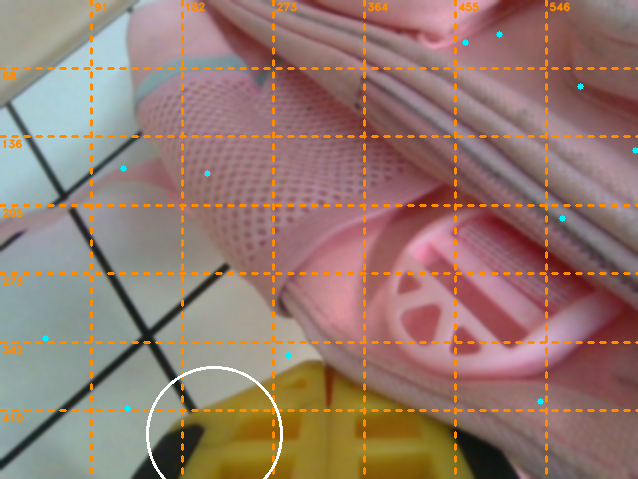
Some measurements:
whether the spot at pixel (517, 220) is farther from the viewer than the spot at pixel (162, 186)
no

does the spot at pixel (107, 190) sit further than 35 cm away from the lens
no

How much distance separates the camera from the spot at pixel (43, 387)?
I'd estimate 17.4 cm.

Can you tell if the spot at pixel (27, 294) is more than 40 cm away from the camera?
no

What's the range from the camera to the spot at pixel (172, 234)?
Looks like 19.0 cm.

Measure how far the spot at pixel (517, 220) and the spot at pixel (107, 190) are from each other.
I'd say 20.2 cm.

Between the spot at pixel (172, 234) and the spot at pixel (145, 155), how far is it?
5.2 cm

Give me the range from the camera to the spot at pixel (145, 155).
The camera is 21.0 cm from the spot at pixel (145, 155).

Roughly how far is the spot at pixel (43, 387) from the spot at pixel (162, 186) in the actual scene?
Looks like 10.7 cm.

